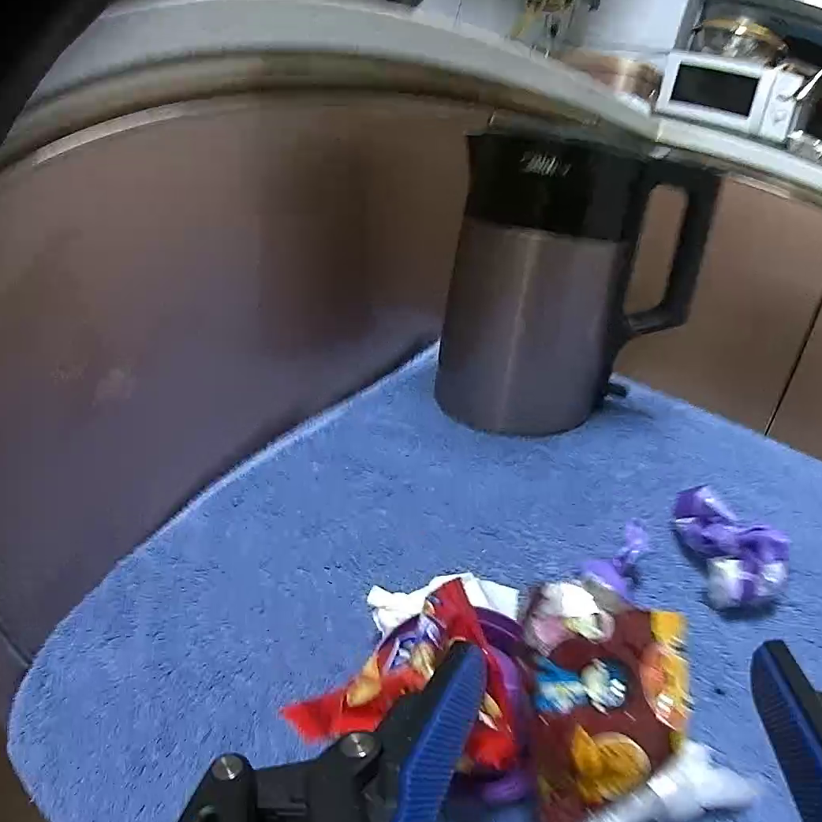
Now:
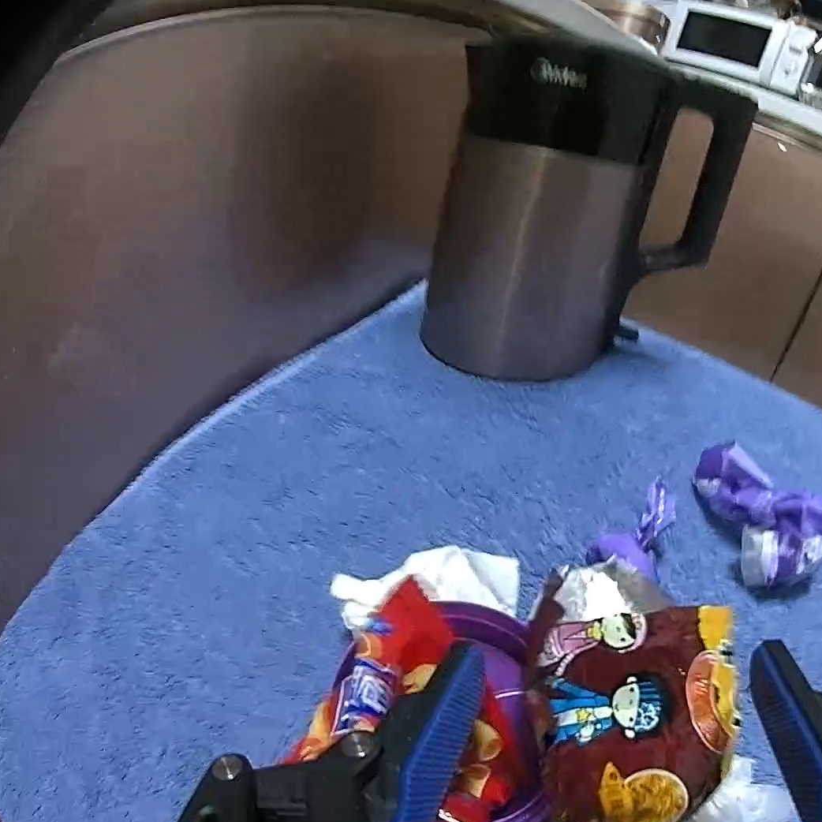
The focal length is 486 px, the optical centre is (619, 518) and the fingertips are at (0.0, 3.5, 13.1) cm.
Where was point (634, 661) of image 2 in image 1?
[603, 650]
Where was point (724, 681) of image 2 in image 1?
[677, 671]
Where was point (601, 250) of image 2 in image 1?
[589, 319]
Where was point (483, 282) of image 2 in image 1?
[487, 350]
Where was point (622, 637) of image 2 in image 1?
[593, 631]
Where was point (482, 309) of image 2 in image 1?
[487, 373]
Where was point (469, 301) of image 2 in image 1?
[475, 366]
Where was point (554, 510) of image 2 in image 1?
[549, 546]
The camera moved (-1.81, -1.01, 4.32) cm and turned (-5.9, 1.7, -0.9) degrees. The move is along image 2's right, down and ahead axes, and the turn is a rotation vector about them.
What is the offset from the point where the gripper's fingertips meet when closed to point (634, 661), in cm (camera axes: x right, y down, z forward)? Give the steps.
Same point in image 1: (603, 650)
Lens distortion: small
With the camera's turn undone = (603, 650) rotated by (5.9, -1.7, 0.9) degrees = (587, 597)
Disparity in y = 597 − 661 = -64 px
Pixels from centre = 597 − 518 = 79 px
Depth = (focal length × move down − pixels from centre × move ahead) / disparity = (486 × (-1.01) − 79 × 4.32) / (-64) = (-490.86 − 341.28) / (-64) = -832.14 / (-64) = 13.0 cm
Right of the camera = (x − centre x) × depth / focal length = (634 − 619) × 13.0 / 486 = 0.4 cm
Down from the camera = (y − centre y) × depth / focal length = (661 − 518) × 13.0 / 486 = 3.8 cm
From the fingertips = (right, down, depth) − fingertips = (0.4, 3.8, 13.0) − (0.0, 3.5, 13.1) = (0.4, 0.3, -0.1) cm
Would the fingertips close on that exact spot? yes
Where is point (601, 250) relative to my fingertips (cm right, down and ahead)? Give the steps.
Same point in image 1: (589, 319)
Lens distortion: noticeable, but triangulation still works here
With the camera's turn undone = (589, 319) rotated by (5.9, -1.7, 0.9) degrees = (576, 257)
Disparity in x = 576 − 601 = -25 px
Pixels from centre = 576 − 619 = -43 px
Depth = (focal length × move right − pixels from centre × move ahead) / disparity = (486 × (-1.81) − (-43) × 4.32) / (-25) = (-879.66 − (-185.76)) / (-25) = -693.9 / (-25) = 27.8 cm
Right of the camera ≈ -1.2 cm
Down from the camera ≈ -17.2 cm
From the fingertips = (right, down, depth) − fingertips = (-1.2, -17.2, 27.8) − (0.0, 3.5, 13.1) = (-1.2, -20.7, 14.7) cm
Would the fingertips close on that exact spot? no
